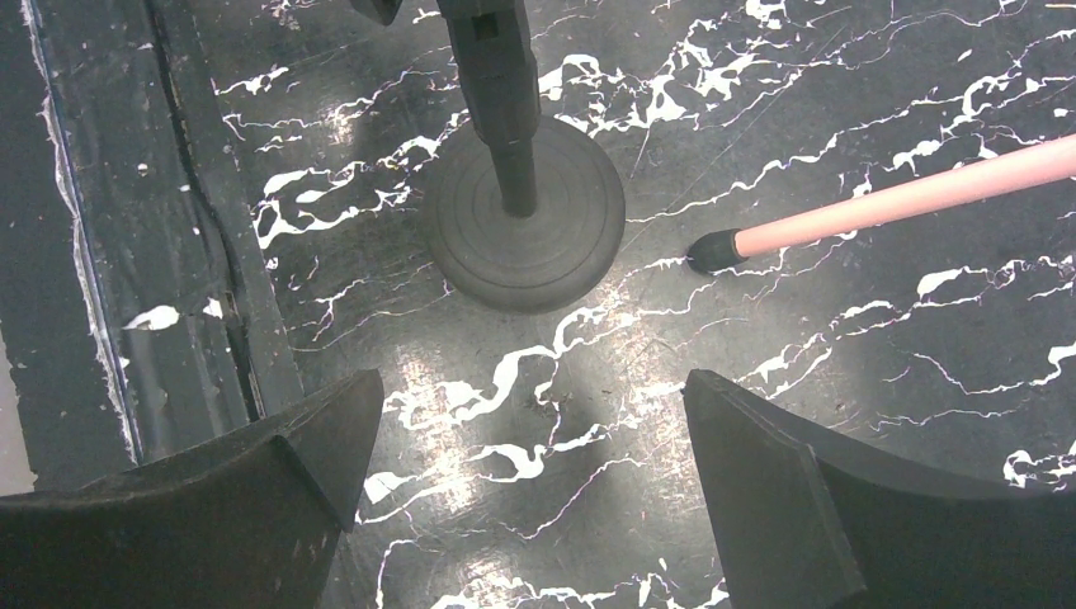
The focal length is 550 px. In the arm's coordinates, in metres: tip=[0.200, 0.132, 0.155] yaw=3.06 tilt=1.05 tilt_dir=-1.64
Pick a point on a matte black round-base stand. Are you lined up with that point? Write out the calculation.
Matte black round-base stand: at (524, 190)
Spot straight below the gripper: (537, 392)
Offset right in the image ≈ -0.006 m
Offset up in the image ≈ 0.093 m
Image right, in the arm's axes = (cos(yaw), sin(yaw)) = (cos(3.06), sin(3.06)) = (-0.997, 0.082)
Image up, in the arm's axes = (-sin(yaw), cos(yaw)) = (-0.082, -0.997)
Move = offset right × image right + offset up × image up = -0.006 × (-0.997, 0.082) + 0.093 × (-0.082, -0.997) = (-0.002, -0.093) m
Goal = tip + move = (0.200, 0.132) + (-0.002, -0.093) = (0.198, 0.039) m
Distance to move = √((-0.002)² + (-0.093)²) = 0.093 m
Lined up (within 0.02 m)? 0.093 ≥ 0.02, so no
